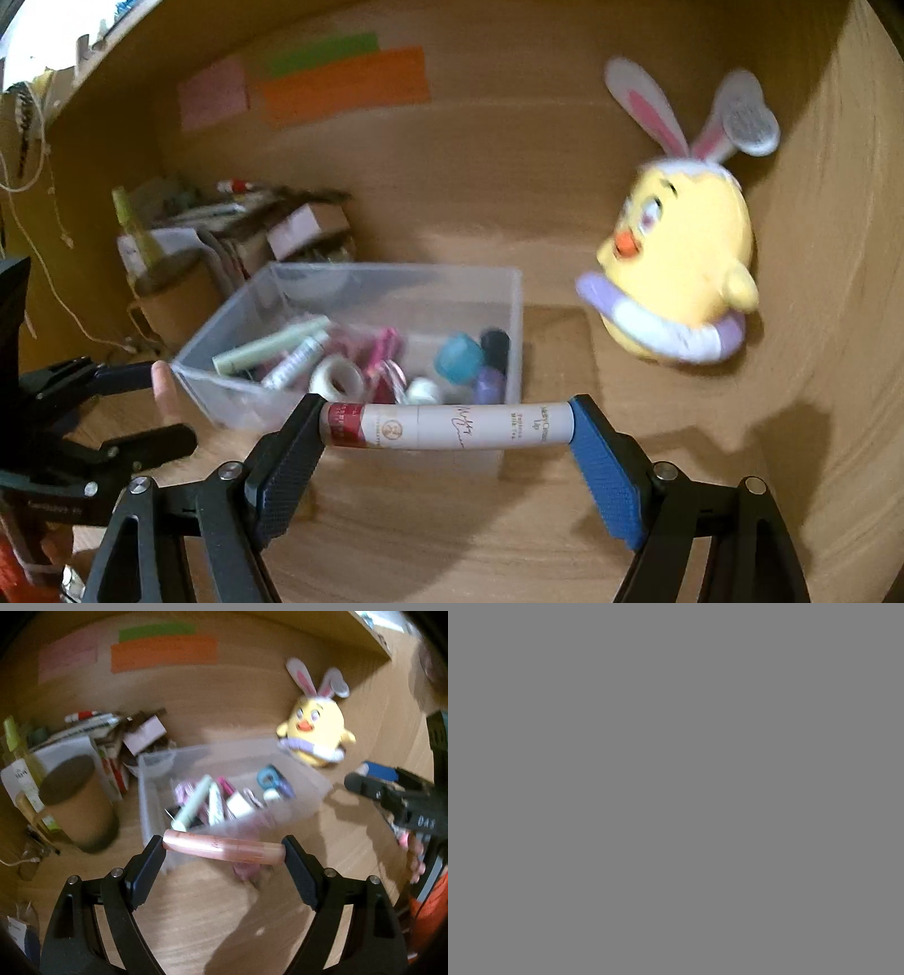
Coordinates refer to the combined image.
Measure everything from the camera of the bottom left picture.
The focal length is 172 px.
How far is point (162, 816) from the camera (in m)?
0.26
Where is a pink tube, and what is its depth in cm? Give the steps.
Pixel: (224, 848)
Endpoints: (222, 860), (225, 837)
Apparent span = √((225 - 222)² + (860 - 837)²) = 23 px
Actual span ≈ 1.5 cm
Depth = focal length · actual span / apparent span = 172 · 1.5 / 23 = 11.2 cm
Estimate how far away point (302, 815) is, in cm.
24.8
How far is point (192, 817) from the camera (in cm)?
18.3
